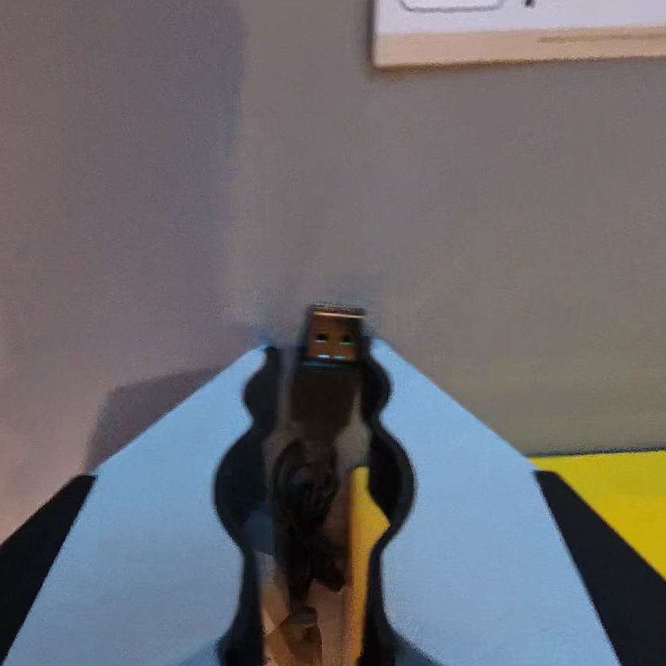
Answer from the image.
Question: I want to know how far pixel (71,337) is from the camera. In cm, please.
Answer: 14.8 cm

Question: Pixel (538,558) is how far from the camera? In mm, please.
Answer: 78 mm

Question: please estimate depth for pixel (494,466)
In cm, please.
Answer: 9.4 cm

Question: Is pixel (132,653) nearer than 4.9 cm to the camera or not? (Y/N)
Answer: N

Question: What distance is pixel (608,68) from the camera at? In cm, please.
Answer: 12.2 cm

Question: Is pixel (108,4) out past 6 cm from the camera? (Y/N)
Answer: Y

